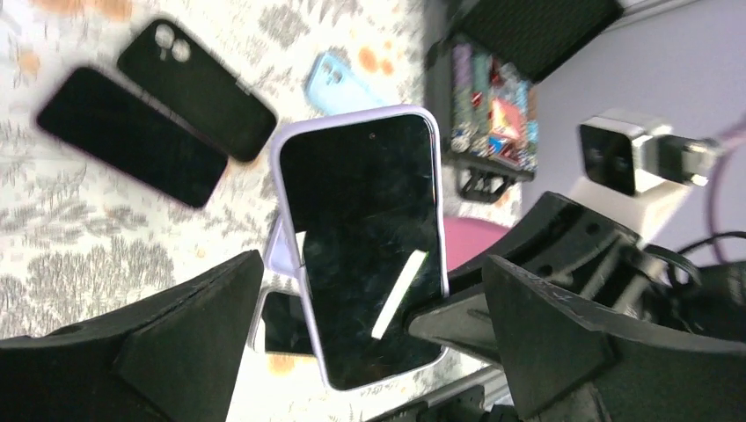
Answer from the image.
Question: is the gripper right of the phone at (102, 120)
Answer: Yes

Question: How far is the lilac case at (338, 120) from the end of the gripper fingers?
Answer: 2.4 in

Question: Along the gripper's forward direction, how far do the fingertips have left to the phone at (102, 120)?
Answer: 7.4 in

